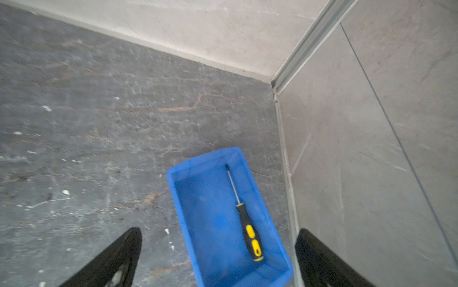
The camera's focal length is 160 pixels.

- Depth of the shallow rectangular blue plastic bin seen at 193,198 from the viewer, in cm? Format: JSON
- {"answer_cm": 28.5}
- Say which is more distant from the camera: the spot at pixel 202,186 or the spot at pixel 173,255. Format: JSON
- {"answer": "spot at pixel 202,186"}
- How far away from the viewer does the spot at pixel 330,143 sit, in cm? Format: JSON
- {"answer_cm": 33.4}
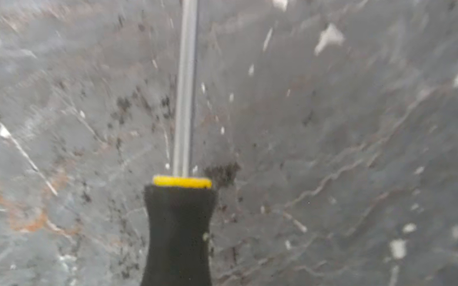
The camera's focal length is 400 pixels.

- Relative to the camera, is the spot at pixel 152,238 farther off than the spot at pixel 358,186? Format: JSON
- {"answer": false}
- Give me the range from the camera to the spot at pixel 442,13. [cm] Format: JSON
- {"answer_cm": 14.8}
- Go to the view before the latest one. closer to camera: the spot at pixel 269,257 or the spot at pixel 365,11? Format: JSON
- {"answer": "spot at pixel 269,257"}
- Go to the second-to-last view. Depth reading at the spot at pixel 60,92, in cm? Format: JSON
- {"answer_cm": 29.3}
